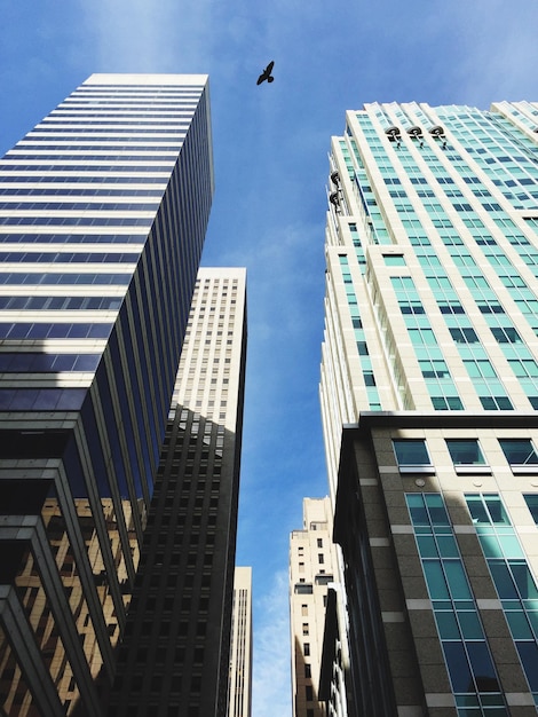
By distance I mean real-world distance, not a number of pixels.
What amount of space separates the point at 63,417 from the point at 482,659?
2386cm

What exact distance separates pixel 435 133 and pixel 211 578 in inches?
2701

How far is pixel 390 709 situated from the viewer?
76.2ft

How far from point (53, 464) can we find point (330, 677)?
47.4 meters

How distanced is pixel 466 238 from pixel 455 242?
1244 millimetres

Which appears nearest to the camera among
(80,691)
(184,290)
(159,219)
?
(80,691)

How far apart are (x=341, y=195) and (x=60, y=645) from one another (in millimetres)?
67015

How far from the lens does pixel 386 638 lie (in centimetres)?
2395

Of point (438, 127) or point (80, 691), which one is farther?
point (438, 127)

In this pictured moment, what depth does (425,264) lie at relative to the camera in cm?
4850

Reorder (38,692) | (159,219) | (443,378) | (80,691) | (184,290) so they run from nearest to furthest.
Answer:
1. (38,692)
2. (80,691)
3. (443,378)
4. (159,219)
5. (184,290)

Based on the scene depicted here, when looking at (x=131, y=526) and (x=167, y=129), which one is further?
(x=167, y=129)

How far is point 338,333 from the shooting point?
58.2m

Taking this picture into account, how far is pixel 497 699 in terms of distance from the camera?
20953 mm

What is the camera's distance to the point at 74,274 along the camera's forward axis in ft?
133

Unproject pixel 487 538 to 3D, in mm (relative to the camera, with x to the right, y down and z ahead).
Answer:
(11201, 9261, 26594)

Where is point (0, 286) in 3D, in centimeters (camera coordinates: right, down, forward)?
(-2017, -538, 3891)

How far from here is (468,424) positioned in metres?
32.6

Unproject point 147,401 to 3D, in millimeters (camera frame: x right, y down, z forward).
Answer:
(-10604, 3734, 45031)

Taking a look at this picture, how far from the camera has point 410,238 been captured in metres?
52.2

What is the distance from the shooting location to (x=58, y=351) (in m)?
33.5

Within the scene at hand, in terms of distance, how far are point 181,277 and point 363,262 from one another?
21644mm
